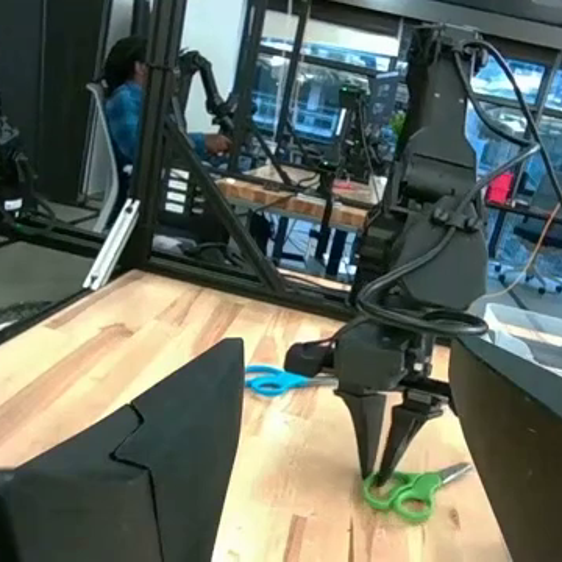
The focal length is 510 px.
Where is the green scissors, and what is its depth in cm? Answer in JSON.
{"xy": [419, 486], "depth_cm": 42.6}
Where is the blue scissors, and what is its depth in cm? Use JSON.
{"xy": [270, 384], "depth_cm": 53.7}
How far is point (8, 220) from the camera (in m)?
0.793
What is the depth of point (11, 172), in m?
0.763
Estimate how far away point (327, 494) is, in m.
0.404
